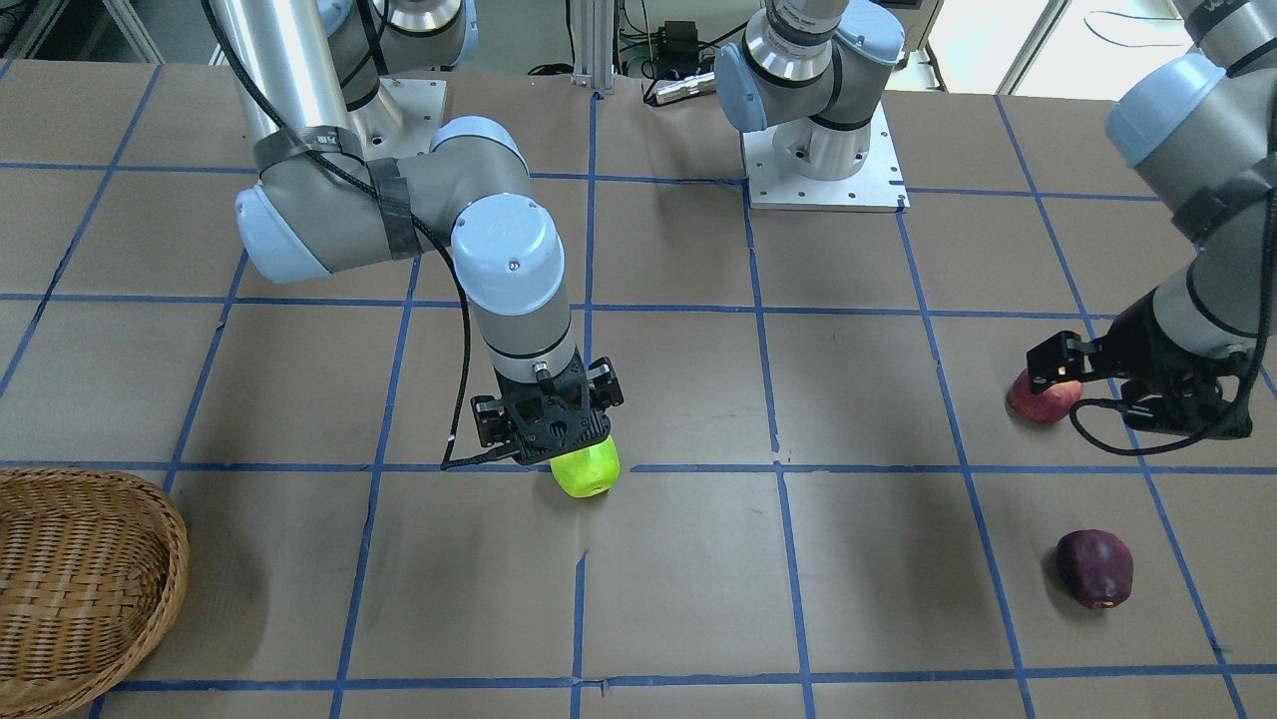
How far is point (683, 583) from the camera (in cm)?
79.1
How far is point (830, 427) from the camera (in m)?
0.898
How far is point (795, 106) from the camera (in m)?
0.926
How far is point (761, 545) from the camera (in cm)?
81.5
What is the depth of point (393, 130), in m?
1.069
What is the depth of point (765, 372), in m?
0.933
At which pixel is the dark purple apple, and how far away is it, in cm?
(1094, 566), 75.7 cm
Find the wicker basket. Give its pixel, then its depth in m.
(95, 563), 0.750 m
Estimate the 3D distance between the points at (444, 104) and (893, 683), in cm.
105.5
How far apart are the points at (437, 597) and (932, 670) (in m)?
0.547
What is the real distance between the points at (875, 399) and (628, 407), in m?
0.327
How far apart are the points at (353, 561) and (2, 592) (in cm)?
35.0
